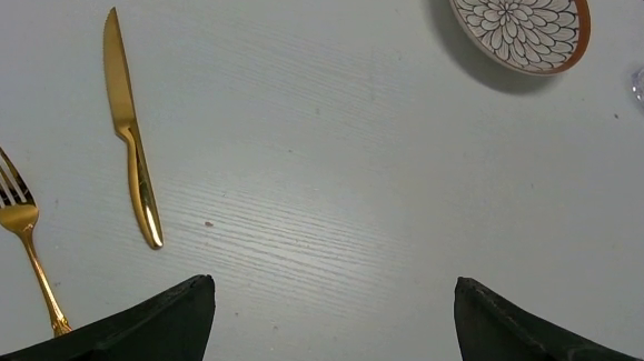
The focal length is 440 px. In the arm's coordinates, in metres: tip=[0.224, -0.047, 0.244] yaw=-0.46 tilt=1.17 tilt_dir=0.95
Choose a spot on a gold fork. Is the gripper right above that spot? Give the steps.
Gold fork: at (18, 208)
Going straight down, the gripper lands at: (243, 324)
Offset right in the picture ~ -0.173 m
Offset up in the picture ~ 0.081 m
Picture right, in the arm's axes = (cos(yaw), sin(yaw)) = (cos(-0.46), sin(-0.46)) = (0.896, -0.444)
Picture up, in the arm's axes = (-sin(yaw), cos(yaw)) = (0.444, 0.896)
Move = offset right * picture right + offset up * picture up = -0.173 * (0.896, -0.444) + 0.081 * (0.444, 0.896) = (-0.119, 0.149) m
Target = tip + move = (0.224, -0.047) + (-0.119, 0.149) = (0.105, 0.102) m
Distance to move = sqrt((-0.119)**2 + 0.149**2) = 0.191 m
Lined up (within 0.02 m)? 0.191 >= 0.02, so no
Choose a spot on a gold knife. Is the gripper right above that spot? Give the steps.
Gold knife: at (115, 58)
Going straight down, the gripper lands at: (243, 324)
Offset right in the picture ~ -0.124 m
Offset up in the picture ~ 0.219 m
Picture right, in the arm's axes = (cos(yaw), sin(yaw)) = (cos(-0.46), sin(-0.46)) = (0.896, -0.444)
Picture up, in the arm's axes = (-sin(yaw), cos(yaw)) = (0.444, 0.896)
Move = offset right * picture right + offset up * picture up = -0.124 * (0.896, -0.444) + 0.219 * (0.444, 0.896) = (-0.014, 0.251) m
Target = tip + move = (0.224, -0.047) + (-0.014, 0.251) = (0.210, 0.204) m
Distance to move = sqrt((-0.014)**2 + 0.251**2) = 0.251 m
Lined up (within 0.02 m)? 0.251 >= 0.02, so no
